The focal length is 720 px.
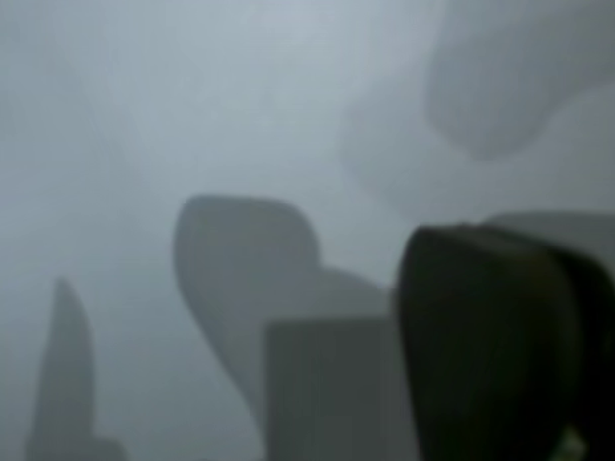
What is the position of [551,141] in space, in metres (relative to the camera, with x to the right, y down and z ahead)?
(0.040, -0.015, 0.134)

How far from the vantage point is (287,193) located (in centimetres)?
15.2

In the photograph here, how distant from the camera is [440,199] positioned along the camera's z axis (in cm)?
14.2

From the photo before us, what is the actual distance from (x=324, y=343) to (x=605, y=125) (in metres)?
0.066

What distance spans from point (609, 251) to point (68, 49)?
11.8cm

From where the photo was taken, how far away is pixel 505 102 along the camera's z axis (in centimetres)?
13.5

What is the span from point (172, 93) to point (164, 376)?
68mm

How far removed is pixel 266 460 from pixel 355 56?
93 millimetres

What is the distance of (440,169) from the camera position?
0.141m

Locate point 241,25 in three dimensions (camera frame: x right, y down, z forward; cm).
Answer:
(-1.4, -4.0, 14.8)

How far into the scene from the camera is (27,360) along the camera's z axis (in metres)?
0.188

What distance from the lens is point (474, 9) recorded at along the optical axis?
0.134 m

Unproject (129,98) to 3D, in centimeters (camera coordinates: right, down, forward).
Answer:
(-4.0, -2.9, 16.0)

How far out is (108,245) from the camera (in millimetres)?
170

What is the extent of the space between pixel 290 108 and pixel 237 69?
14 mm

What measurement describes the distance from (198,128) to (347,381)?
0.063m

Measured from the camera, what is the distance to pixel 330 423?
0.529 ft

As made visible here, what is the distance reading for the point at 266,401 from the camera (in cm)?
16.5
